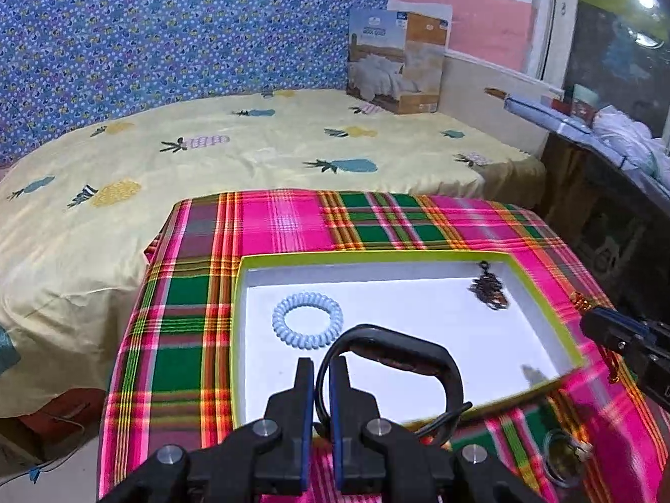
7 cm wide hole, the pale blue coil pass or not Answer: yes
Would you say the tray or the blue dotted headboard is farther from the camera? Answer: the blue dotted headboard
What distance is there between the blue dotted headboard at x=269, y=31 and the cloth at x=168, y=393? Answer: roughly 144.5 cm
